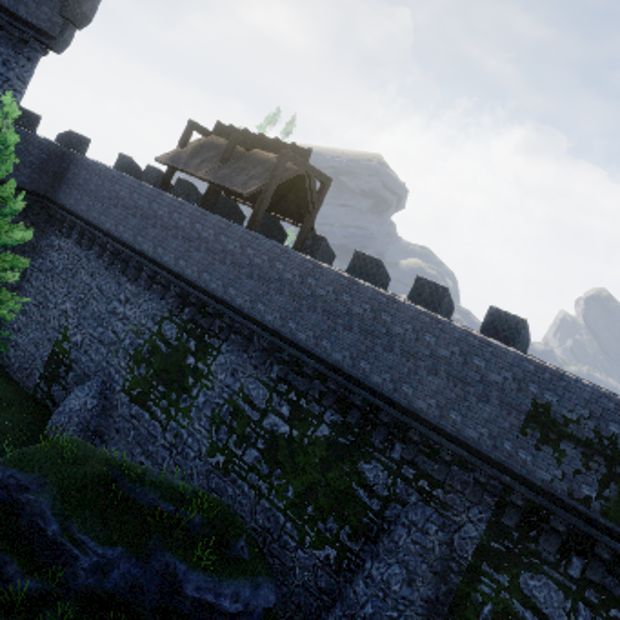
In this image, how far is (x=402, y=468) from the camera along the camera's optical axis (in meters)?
15.9

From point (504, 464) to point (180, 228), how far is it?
14635 mm

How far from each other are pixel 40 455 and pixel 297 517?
7446mm

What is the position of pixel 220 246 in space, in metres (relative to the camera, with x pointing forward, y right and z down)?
(21.04, -3.15, -2.36)

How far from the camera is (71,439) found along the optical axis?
61.4 ft

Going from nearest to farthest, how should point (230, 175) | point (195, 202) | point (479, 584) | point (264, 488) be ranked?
1. point (479, 584)
2. point (264, 488)
3. point (230, 175)
4. point (195, 202)

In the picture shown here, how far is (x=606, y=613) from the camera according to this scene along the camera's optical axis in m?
12.6

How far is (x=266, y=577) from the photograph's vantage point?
1552cm

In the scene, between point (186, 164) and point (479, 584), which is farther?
point (186, 164)

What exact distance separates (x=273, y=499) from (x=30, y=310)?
17.1 meters

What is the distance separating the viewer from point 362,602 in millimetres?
14681

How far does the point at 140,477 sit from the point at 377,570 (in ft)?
21.8

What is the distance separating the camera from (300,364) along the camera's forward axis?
18.6 metres

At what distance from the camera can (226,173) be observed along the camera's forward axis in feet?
73.8

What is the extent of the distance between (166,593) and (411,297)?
11913mm

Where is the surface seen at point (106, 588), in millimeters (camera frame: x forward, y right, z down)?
(14109, -4580, 6261)

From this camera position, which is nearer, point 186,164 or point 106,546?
point 106,546

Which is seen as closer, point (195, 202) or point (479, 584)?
point (479, 584)

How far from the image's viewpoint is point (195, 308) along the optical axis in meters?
21.7

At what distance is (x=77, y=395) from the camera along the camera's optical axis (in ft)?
78.1

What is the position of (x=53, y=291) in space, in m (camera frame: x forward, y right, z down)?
(27.82, -11.84, -0.96)

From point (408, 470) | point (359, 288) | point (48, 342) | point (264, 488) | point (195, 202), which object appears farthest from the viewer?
point (195, 202)

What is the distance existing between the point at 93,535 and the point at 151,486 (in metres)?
1.96
